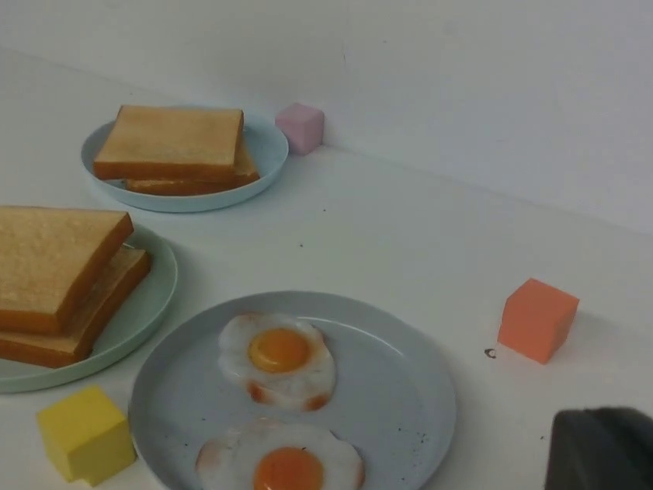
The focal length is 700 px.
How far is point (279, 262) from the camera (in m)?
0.547
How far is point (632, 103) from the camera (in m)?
0.541
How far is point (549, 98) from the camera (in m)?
0.571
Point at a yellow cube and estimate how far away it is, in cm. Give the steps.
Position in the image: (85, 445)
Edges: (66, 398), (108, 478)
Apparent size = √((108 − 66)² + (478 − 398)²) = 90 px
True size ≈ 4.9 cm
Distance from the camera = focal length × true size / apparent size = 700 × 4.9 / 90 = 38.1 cm
